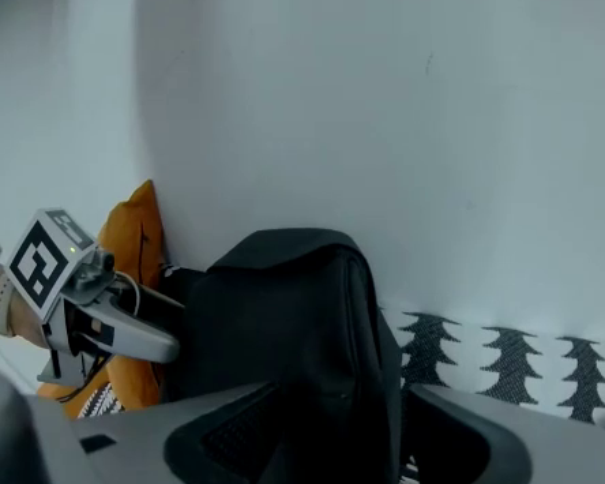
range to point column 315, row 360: 4.0in
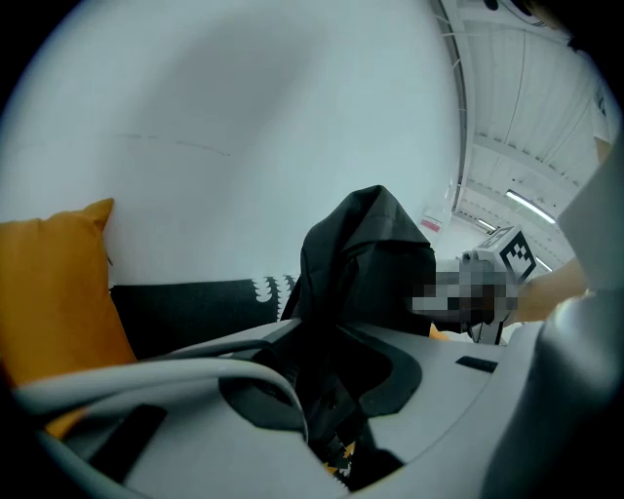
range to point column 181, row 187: 8.0in
